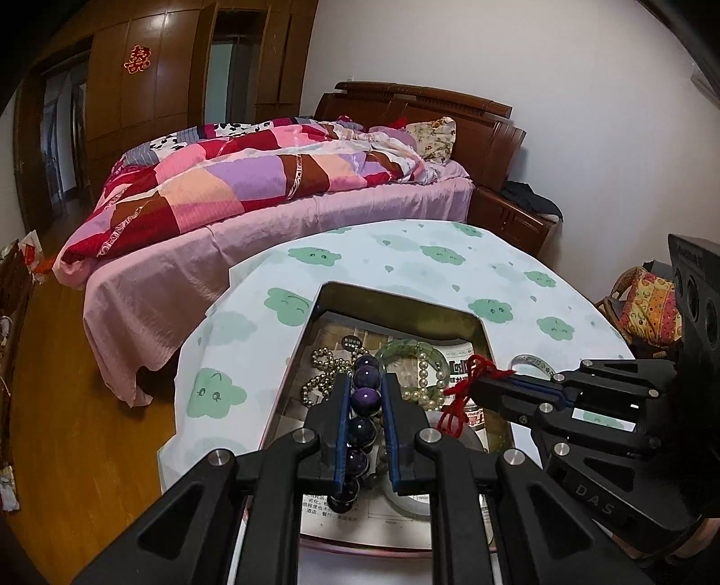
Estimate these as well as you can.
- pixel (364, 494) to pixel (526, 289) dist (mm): 359
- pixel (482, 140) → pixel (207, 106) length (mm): 3308
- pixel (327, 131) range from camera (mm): 1278
